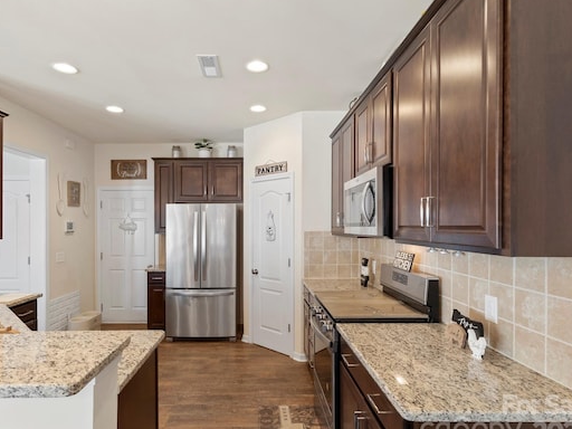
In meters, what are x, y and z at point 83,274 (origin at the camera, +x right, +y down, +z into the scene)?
(-2.85, 0.84, 4.99)

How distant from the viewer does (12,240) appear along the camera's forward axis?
428 cm

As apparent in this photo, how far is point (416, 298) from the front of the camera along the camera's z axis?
2.35 metres

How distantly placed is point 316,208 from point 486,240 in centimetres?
284

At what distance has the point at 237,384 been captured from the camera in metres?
3.38

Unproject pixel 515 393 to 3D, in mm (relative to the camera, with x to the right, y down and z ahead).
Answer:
(742, 584, 1244)

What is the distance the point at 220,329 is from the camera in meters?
4.64

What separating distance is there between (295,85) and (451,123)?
208 centimetres

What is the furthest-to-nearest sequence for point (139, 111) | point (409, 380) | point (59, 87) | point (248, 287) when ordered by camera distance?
1. point (248, 287)
2. point (139, 111)
3. point (59, 87)
4. point (409, 380)

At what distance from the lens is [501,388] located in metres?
1.29

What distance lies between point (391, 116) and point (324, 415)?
197 centimetres

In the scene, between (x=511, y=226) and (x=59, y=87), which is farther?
(x=59, y=87)

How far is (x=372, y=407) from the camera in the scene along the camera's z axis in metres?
1.52

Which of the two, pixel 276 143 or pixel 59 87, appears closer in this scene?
pixel 59 87

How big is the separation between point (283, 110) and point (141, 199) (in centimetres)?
279

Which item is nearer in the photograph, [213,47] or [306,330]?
[213,47]

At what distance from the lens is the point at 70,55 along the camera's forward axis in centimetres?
259

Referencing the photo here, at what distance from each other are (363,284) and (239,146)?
2974 mm

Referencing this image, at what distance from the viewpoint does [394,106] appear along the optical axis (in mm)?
2051

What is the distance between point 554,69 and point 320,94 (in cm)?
251

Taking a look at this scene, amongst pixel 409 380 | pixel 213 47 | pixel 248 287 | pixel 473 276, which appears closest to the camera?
pixel 409 380

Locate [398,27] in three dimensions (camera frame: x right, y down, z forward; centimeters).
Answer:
(69, -117, 239)

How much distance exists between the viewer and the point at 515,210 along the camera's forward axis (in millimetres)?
1155
